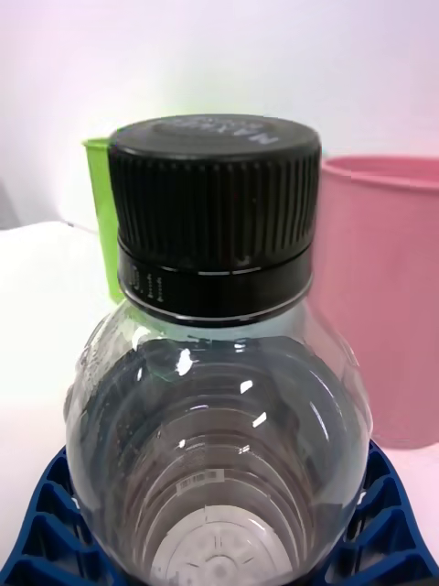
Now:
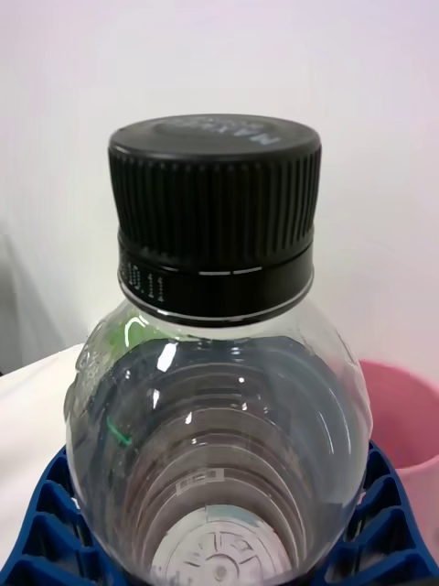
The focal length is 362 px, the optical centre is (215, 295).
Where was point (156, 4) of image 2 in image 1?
out of view
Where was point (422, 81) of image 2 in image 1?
out of view
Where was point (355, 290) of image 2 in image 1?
[422, 65]
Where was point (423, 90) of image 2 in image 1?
out of view
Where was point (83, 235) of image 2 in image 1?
[59, 69]
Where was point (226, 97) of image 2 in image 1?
out of view
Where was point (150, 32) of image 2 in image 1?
out of view
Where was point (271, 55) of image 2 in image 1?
out of view
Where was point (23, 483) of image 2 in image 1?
out of view
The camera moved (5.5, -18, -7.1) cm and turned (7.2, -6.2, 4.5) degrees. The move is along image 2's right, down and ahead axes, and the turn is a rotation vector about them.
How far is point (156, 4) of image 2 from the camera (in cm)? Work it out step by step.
In image 1: out of view, so can't triangulate
Depth by eye ≈ 45.8 cm
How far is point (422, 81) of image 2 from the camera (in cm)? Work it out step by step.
In image 1: out of view, so can't triangulate
Depth by eye ≈ 29.8 cm
